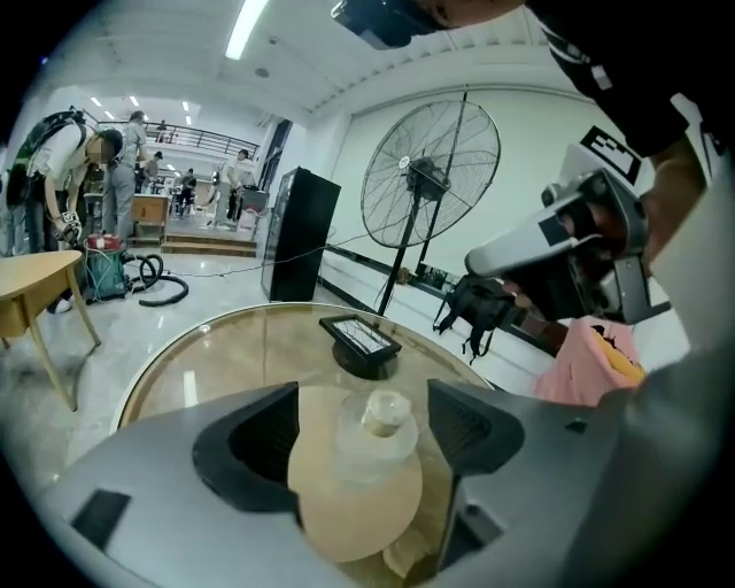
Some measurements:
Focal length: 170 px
| Distance (the black box seen at <302, 230>, the spot at pixel <226, 256>) | 1.82 m |
| pixel of the black framed panel | <360, 343> |
| large floor fan position in the image | <430, 171> |
